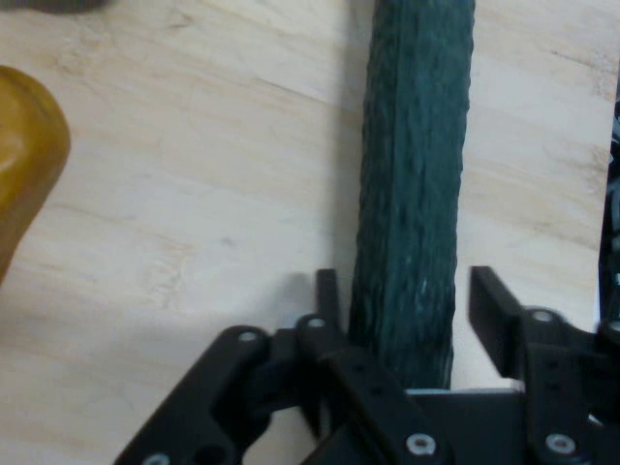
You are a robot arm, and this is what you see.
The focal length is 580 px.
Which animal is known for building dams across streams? The beaver is known for building dams across streams.
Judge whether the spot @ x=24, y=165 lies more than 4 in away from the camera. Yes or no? Yes
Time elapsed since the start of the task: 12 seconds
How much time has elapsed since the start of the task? 12 seconds
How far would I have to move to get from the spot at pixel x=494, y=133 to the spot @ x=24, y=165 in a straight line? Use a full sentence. Measured point to point, the spot at pixel x=494, y=133 and the spot @ x=24, y=165 are 7.0 in apart.
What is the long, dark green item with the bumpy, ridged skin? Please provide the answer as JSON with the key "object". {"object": "cucumber"}
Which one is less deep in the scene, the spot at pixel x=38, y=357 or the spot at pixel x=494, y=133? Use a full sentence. Looking at the spot at pixel x=38, y=357 and the spot at pixel x=494, y=133, what sits nearer the lens is the spot at pixel x=38, y=357.
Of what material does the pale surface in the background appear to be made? The pale surface appears to be made of wood.
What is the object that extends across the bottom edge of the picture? It is a black robotic gripper.
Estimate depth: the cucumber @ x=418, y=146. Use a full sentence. Along the camera's viewing axis, the cucumber @ x=418, y=146 is 7.2 in out.
